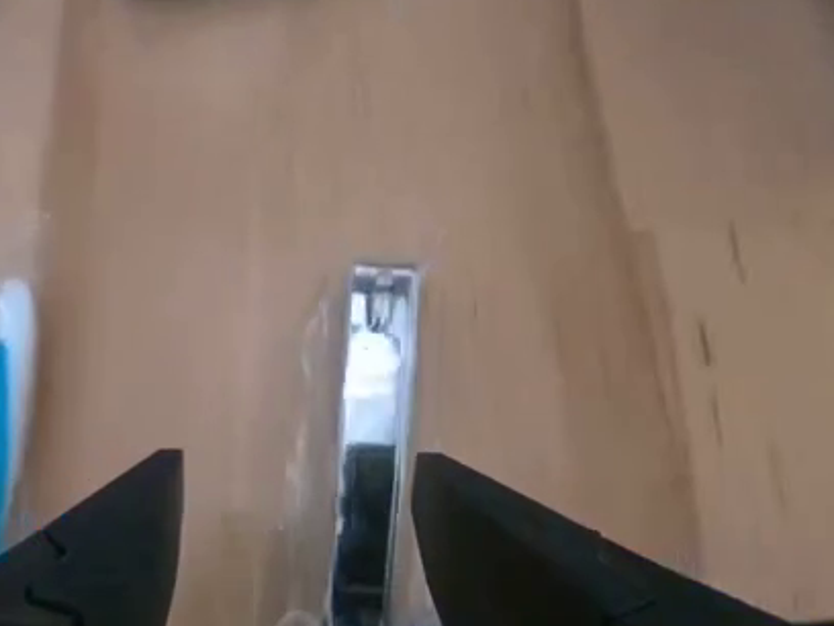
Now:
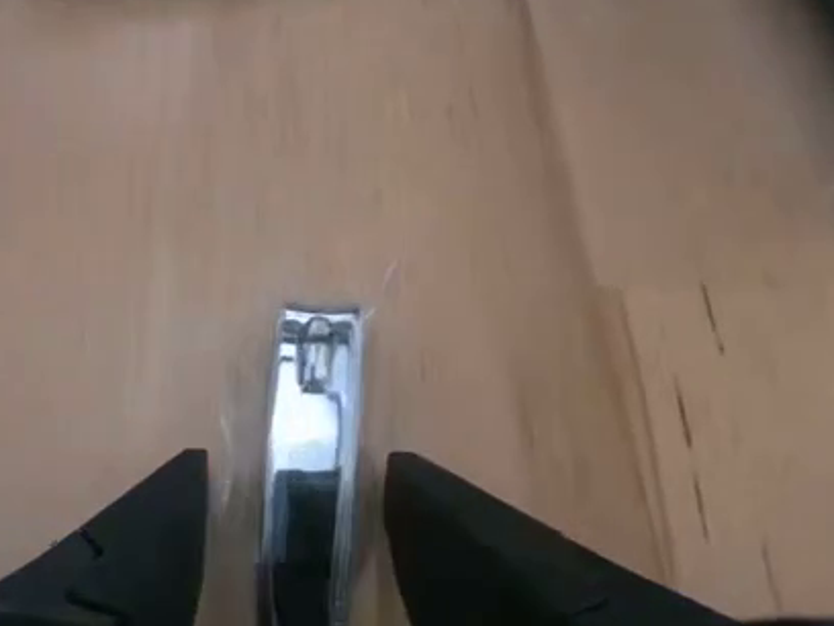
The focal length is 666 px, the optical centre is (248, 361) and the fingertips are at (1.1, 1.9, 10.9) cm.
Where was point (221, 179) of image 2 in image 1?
[300, 156]
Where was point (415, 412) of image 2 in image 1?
[467, 345]
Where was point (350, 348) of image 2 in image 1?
[408, 298]
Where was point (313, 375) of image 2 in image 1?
[379, 319]
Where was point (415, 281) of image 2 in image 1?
[466, 236]
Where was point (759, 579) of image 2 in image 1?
[767, 485]
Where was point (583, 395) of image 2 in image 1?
[614, 328]
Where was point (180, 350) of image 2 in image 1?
[271, 301]
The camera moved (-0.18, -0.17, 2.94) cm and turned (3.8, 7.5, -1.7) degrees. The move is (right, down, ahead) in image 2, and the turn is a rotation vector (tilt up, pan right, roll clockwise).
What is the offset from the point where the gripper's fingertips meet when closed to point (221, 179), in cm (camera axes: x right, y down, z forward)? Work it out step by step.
Same point in image 1: (300, 156)
Lens distortion: small
Corrected for the turn = (300, 156) rotated by (-3.8, -7.5, 1.7) degrees = (218, 204)
Parallax in y = 204 − 179 = 25 px
Pixels from centre = 204 − 361 = -157 px
Depth = (focal length × move down − pixels from centre × move ahead) / parallax = (666 × (-0.17) − (-157) × 2.94) / 25 = (-113.22 − (-461.58)) / 25 = 348.36 / 25 = 13.9 cm
Right of the camera = (x − centre x) × depth / focal length = (221 − 248) × 13.9 / 666 = -0.6 cm
Down from the camera = (y − centre y) × depth / focal length = (179 − 361) × 13.9 / 666 = -3.8 cm
Offset = (right, down, depth) − fingertips = (-0.6, -3.8, 13.9) − (1.1, 1.9, 10.9) = (-1.7, -5.7, 3.0) cm
Would the fingertips close on that exact spot? no
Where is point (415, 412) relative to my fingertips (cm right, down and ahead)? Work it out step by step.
Same point in image 1: (467, 345)
Lens distortion: small
Corrected for the turn = (467, 345) rotated by (-3.8, -7.5, 1.7) degrees = (374, 394)
Parallax in x = 374 − 415 = -41 px
Pixels from centre = 374 − 248 = 126 px
Depth = (focal length × move right − pixels from centre × move ahead) / parallax = (666 × (-0.18) − 126 × 2.94) / (-41) = (-119.88 − 370.44) / (-41) = -490.32 / (-41) = 12.0 cm
Right of the camera = (x − centre x) × depth / focal length = (415 − 248) × 12.0 / 666 = 3.0 cm
Down from the camera = (y − centre y) × depth / focal length = (412 − 361) × 12.0 / 666 = 0.9 cm
Offset = (right, down, depth) − fingertips = (3.0, 0.9, 12.0) − (1.1, 1.9, 10.9) = (1.9, -1.0, 1.1) cm
Would the fingertips close on that exact spot? maybe
